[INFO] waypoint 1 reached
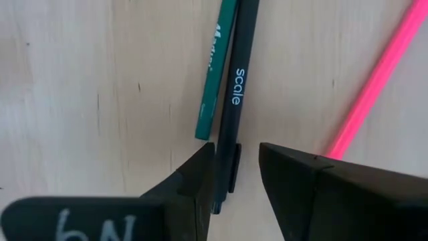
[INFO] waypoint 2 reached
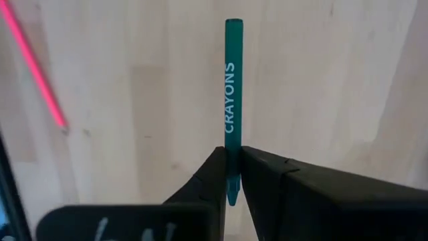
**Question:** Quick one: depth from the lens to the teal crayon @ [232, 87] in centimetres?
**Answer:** 9.6 cm

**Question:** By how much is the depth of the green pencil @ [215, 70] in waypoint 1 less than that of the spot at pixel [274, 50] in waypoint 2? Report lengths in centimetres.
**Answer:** 11.2 cm

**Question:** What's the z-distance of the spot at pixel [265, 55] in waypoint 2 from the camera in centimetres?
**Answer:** 22.3 cm

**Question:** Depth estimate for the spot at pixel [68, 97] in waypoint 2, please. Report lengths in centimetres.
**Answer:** 26.6 cm

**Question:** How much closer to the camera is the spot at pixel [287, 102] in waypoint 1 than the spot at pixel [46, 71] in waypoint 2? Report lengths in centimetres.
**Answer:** 13.8 cm

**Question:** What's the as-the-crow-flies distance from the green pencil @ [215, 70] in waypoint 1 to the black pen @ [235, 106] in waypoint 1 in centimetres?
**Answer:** 2.1 cm

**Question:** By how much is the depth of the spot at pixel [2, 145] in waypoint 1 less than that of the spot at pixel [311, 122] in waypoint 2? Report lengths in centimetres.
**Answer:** 11.4 cm

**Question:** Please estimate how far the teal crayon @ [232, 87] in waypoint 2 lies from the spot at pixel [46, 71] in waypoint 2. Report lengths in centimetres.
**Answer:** 27.0 cm

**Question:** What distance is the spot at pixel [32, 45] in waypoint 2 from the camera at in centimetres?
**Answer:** 25.0 cm

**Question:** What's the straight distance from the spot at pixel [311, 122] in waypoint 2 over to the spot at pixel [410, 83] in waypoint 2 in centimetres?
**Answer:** 10.1 cm

